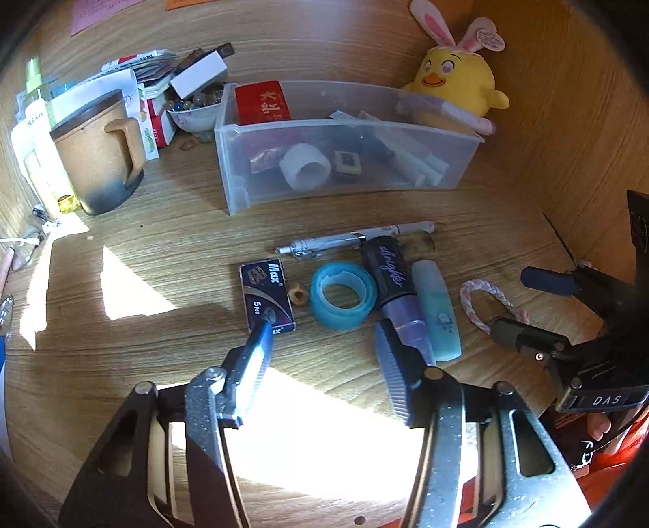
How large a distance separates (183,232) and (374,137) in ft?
0.57

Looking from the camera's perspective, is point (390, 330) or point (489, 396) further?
point (390, 330)

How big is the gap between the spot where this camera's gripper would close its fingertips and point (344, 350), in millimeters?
21

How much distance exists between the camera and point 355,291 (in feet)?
0.52

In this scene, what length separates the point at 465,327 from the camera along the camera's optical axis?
152mm

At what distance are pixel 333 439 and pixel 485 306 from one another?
0.15 m

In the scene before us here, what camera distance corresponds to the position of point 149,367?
0.373 feet

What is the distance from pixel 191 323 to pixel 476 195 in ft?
1.07

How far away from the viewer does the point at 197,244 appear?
0.17 metres

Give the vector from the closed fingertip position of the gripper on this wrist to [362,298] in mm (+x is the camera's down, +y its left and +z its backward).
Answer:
(-12, -24, -22)

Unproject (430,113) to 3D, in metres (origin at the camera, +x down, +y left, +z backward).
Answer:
(-0.216, -0.154, -0.290)

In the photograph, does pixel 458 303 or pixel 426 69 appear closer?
pixel 458 303

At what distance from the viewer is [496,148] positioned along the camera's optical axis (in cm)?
33.3

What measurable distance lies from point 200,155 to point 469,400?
1.081 ft

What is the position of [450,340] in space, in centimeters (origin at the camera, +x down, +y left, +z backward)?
(4.7, -7.5, -13.0)

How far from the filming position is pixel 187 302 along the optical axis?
0.14m

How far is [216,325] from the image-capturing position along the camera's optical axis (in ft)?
0.45

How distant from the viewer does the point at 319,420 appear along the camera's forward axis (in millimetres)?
112

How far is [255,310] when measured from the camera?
0.457ft

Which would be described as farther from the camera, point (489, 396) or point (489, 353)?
point (489, 353)

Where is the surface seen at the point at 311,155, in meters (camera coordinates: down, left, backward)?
(-0.082, 0.010, -0.178)

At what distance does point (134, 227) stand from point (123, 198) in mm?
52

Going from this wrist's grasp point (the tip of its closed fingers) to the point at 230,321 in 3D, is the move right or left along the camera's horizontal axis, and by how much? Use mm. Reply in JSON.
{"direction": "left", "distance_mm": 57}

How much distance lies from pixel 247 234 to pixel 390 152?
13.8cm

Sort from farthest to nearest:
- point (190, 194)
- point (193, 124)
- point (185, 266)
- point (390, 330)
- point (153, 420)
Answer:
point (193, 124) → point (190, 194) → point (185, 266) → point (390, 330) → point (153, 420)

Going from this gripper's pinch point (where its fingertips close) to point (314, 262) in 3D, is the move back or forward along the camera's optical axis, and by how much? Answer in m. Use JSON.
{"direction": "forward", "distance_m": 0.044}

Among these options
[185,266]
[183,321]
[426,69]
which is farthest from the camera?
[426,69]
